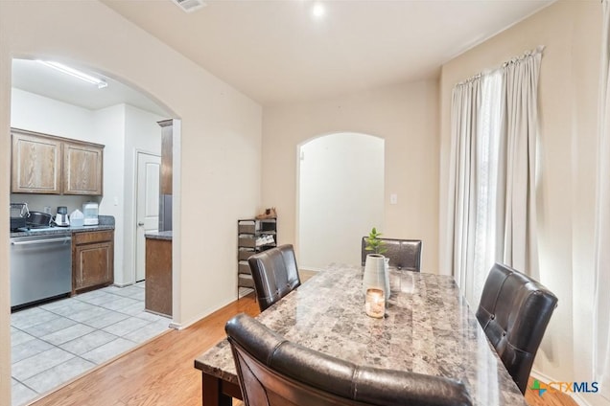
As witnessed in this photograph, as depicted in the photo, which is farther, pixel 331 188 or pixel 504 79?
pixel 331 188

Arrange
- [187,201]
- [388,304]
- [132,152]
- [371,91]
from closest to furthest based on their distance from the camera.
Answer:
[388,304]
[187,201]
[371,91]
[132,152]

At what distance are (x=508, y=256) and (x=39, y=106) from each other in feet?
18.9

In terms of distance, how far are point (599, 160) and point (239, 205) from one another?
334 centimetres

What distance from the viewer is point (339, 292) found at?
151cm

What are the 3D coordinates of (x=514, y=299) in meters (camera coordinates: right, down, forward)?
(0.87, 0.40, 1.09)

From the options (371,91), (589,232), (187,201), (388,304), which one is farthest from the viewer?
(371,91)

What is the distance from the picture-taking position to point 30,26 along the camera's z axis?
1596 mm

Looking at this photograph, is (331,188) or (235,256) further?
(331,188)

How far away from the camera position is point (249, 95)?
363cm

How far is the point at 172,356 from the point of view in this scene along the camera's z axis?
220cm

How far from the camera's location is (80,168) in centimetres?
390

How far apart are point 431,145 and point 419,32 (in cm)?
127

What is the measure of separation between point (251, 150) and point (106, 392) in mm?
2955

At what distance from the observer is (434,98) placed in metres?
3.10

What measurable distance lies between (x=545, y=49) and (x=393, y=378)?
2.62 m

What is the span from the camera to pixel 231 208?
11.3 feet

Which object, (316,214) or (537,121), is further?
(316,214)

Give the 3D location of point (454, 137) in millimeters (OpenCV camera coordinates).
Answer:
(1479, -651, 2615)

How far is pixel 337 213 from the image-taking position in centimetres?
457

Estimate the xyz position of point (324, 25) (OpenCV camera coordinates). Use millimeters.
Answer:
(160, -1445, 2144)

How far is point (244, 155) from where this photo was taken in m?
3.67

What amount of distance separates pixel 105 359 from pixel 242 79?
3054 millimetres
